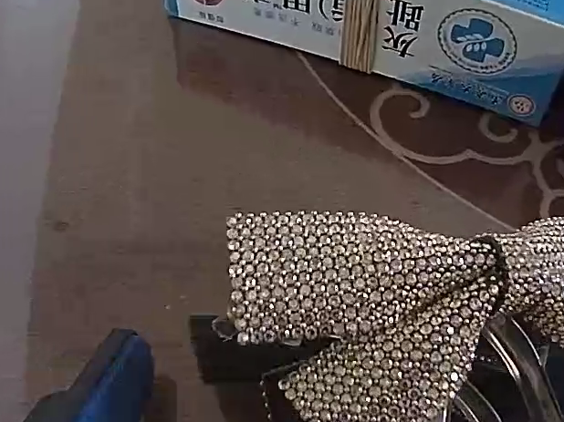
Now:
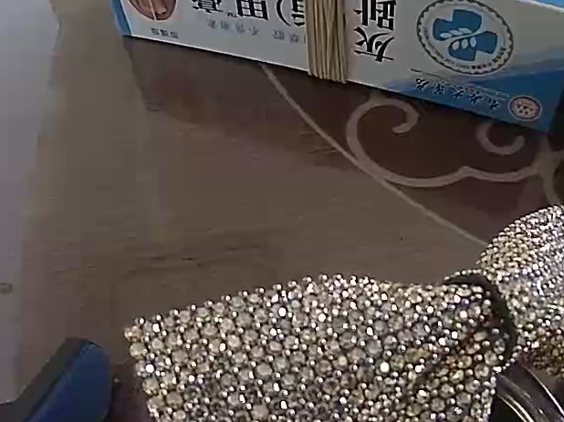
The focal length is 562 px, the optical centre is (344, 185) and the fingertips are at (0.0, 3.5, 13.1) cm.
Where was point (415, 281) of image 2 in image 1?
[436, 231]
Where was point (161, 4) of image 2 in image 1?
out of view
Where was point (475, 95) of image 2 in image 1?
[480, 91]
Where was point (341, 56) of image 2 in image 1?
[370, 50]
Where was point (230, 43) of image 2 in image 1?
[271, 30]
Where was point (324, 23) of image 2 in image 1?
[359, 20]
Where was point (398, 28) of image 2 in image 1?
[422, 30]
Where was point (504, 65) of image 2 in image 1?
[507, 67]
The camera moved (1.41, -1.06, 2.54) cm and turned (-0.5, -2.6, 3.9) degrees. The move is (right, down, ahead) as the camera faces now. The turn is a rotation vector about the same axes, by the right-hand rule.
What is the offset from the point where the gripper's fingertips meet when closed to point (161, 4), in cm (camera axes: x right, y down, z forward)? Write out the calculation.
Same point in image 1: out of view, so can't triangulate
Estimated depth ≈ 15.9 cm
Right of the camera ≈ -5.6 cm
Down from the camera ≈ -5.6 cm
From the fingertips = (right, down, depth) − fingertips = (-5.6, -5.6, 15.9) − (0.0, 3.5, 13.1) = (-5.6, -9.1, 2.8) cm
Between the fingers? no
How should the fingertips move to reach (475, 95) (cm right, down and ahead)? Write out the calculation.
Same point in image 1: (480, 91)
Lens distortion: small
Without the rotation = (480, 91) rotated by (0.5, 2.6, -3.9) degrees = (501, 75)
Disparity in x = 501 − 475 = 26 px
Pixels from centre = 501 − 344 = 157 px
Depth = (focal length × move right − pixels from centre × move ahead) / disparity = (562 × 1.41 − 157 × 2.54) / 26 = (792.42 − 398.78) / 26 = 393.64 / 26 = 15.1 cm
Right of the camera = (x − centre x) × depth / focal length = (475 − 344) × 15.1 / 562 = 3.5 cm
Down from the camera = (y − centre y) × depth / focal length = (95 − 185) × 15.1 / 562 = -2.4 cm
From the fingertips = (right, down, depth) − fingertips = (3.5, -2.4, 15.1) − (0.0, 3.5, 13.1) = (3.5, -5.9, 2.0) cm
Between the fingers? no
